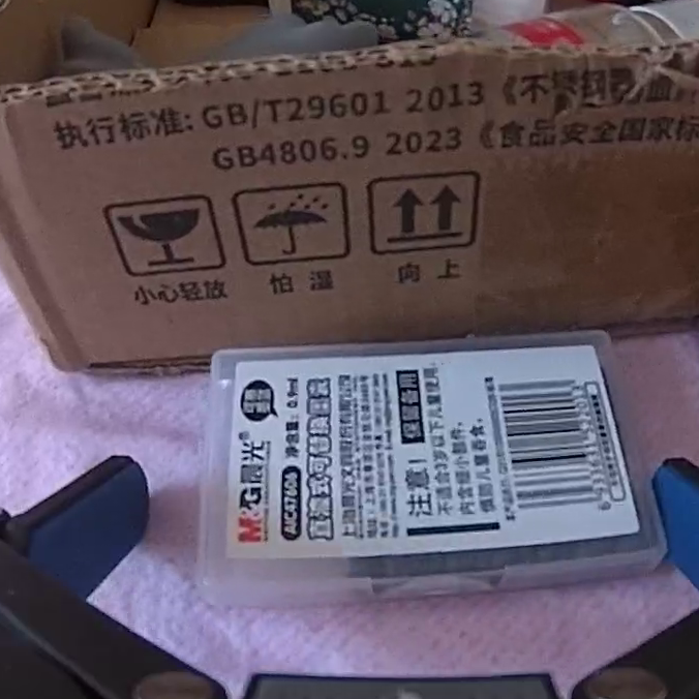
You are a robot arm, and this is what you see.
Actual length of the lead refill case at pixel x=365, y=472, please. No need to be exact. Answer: 82 millimetres
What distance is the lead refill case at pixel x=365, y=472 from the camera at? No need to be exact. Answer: 143 millimetres
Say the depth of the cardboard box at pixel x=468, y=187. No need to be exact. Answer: 138 millimetres
